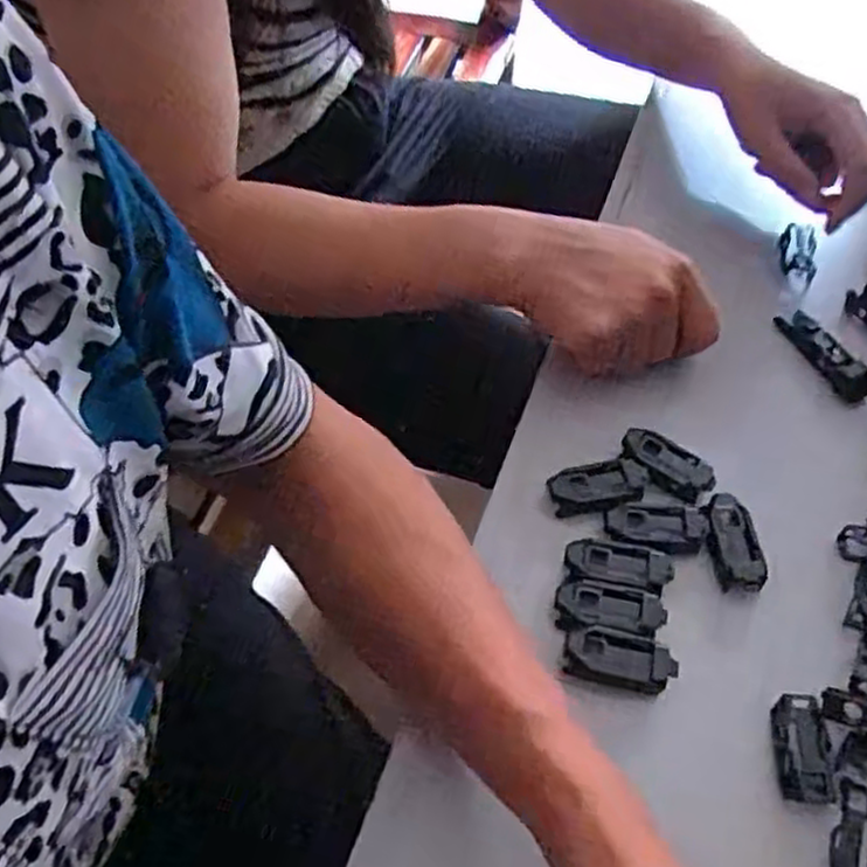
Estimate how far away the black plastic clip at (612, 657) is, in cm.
37.5
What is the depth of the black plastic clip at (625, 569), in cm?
40.0
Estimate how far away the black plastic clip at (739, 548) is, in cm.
41.4
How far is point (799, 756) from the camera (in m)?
0.356
